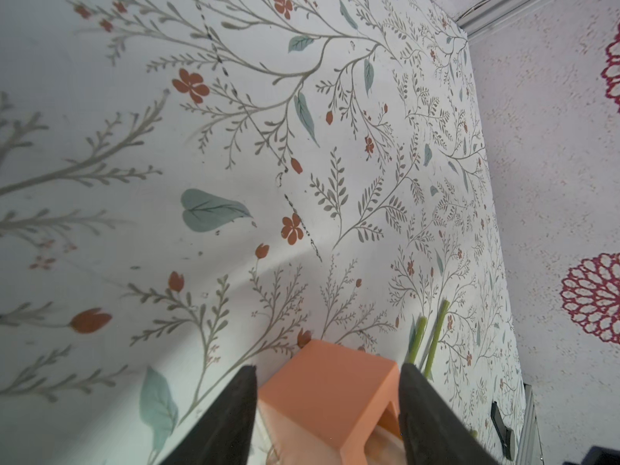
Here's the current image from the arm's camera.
How much should the claw move across and up or down to aim at the orange dispenser at x=333, y=412, in cm?
Answer:
0 centimetres to the left and 1 centimetre down
Estimate how far from the lens the orange dispenser at x=333, y=412 is. I need it in cm.
Answer:
10 centimetres
